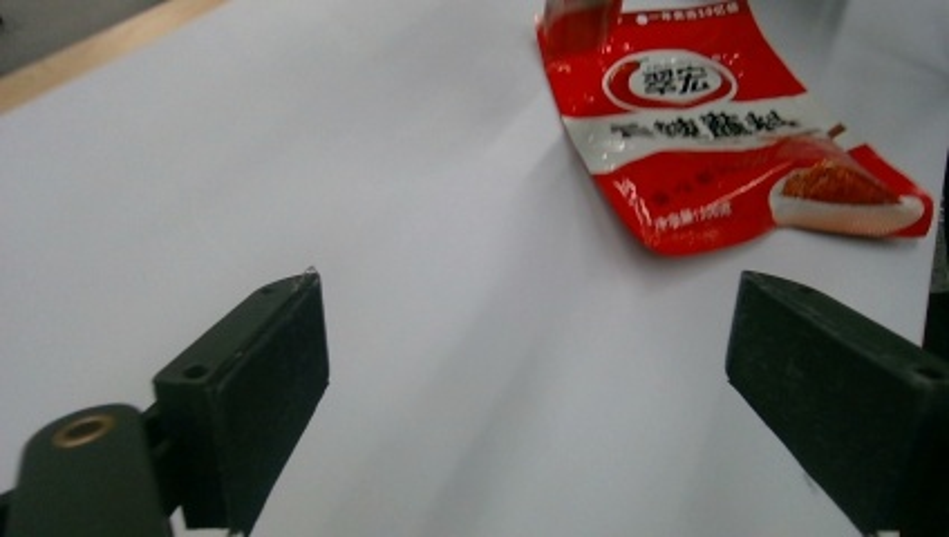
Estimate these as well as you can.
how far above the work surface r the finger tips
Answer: 90 mm
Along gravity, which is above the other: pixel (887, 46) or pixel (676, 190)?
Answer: pixel (676, 190)
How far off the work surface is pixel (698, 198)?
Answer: 24 mm
